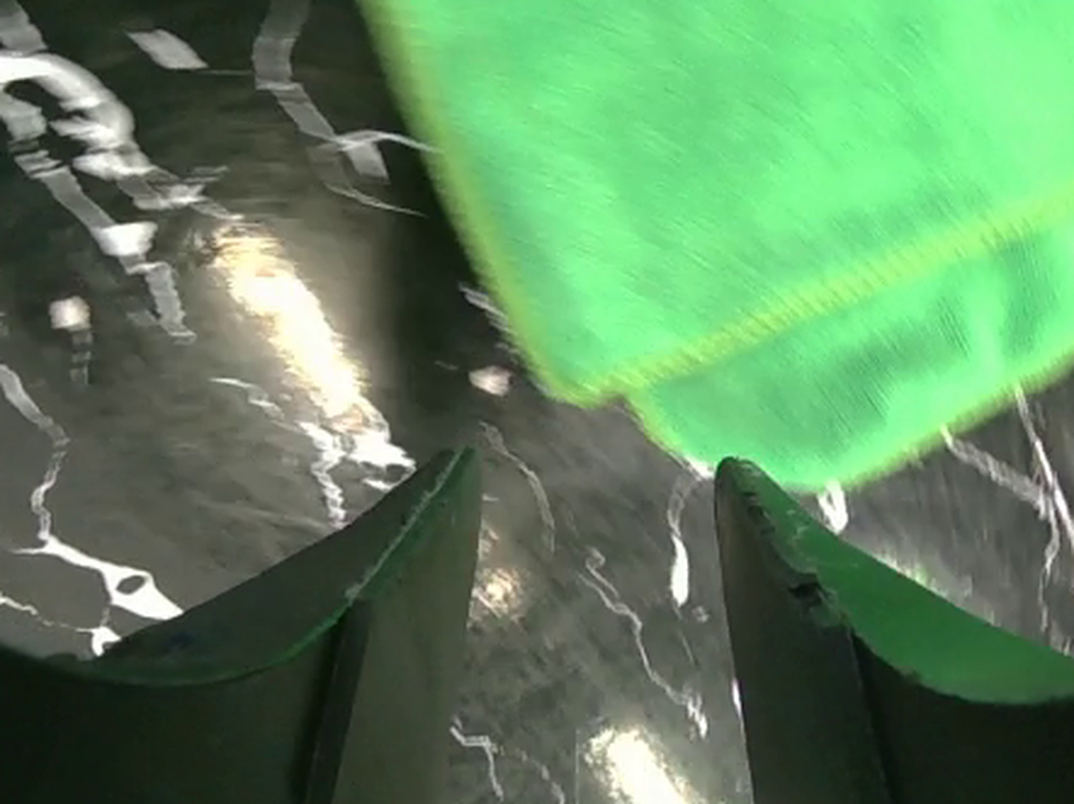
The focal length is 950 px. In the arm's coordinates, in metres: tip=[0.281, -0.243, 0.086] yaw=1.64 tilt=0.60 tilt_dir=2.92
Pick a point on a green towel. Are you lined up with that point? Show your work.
Green towel: at (839, 98)
Going straight down, the gripper lands at: (545, 370)
Gap right in the image ~ 0.065 m
Gap up in the image ~ 0.059 m
Image right, in the arm's axes = (cos(yaw), sin(yaw)) = (cos(1.64), sin(1.64)) = (-0.069, 0.998)
Image up, in the arm's axes = (-sin(yaw), cos(yaw)) = (-0.998, -0.069)
Move = gap right * image right + gap up * image up = 0.065 * (-0.069, 0.998) + 0.059 * (-0.998, -0.069) = (-0.063, 0.061) m
Goal = tip + move = (0.281, -0.243) + (-0.063, 0.061) = (0.218, -0.182) m
Distance to move = sqrt((-0.063)**2 + 0.061**2) = 0.088 m
Lined up (within 0.02 m)? 0.088 >= 0.02, so no
